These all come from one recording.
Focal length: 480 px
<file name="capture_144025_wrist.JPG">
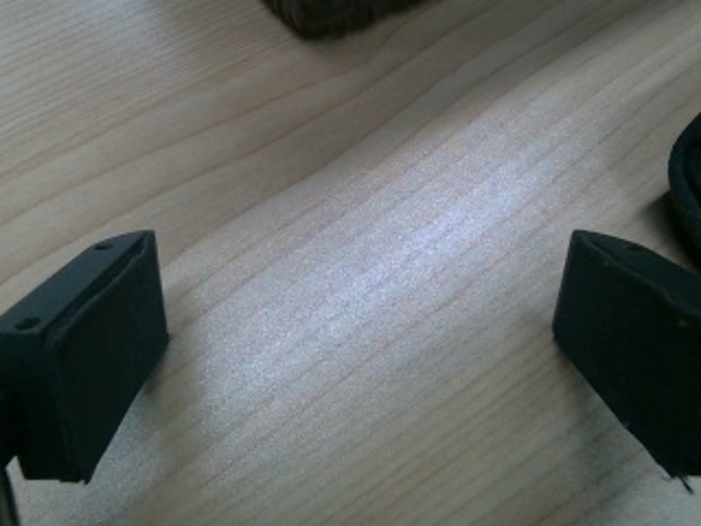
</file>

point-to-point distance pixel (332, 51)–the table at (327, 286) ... 72mm
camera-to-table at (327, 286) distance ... 106mm
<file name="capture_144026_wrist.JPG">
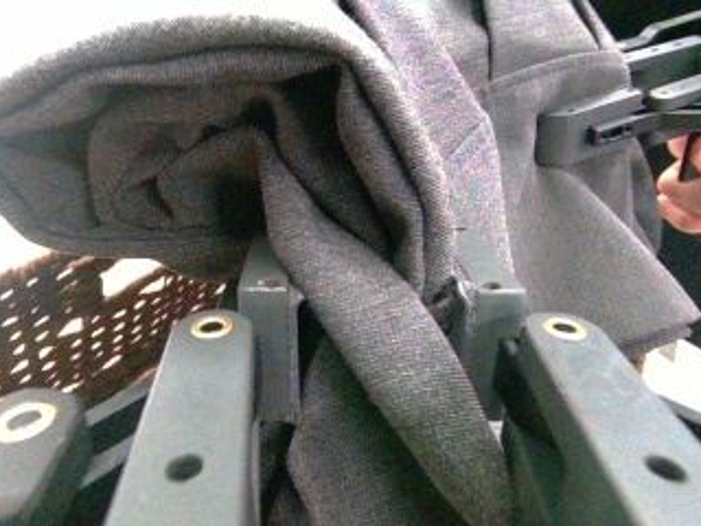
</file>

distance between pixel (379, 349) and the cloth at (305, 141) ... 41mm
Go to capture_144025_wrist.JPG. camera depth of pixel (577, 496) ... 91mm
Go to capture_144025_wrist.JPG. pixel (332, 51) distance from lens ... 135mm
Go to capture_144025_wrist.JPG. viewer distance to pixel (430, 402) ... 97mm
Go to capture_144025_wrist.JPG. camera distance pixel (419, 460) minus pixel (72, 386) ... 29mm
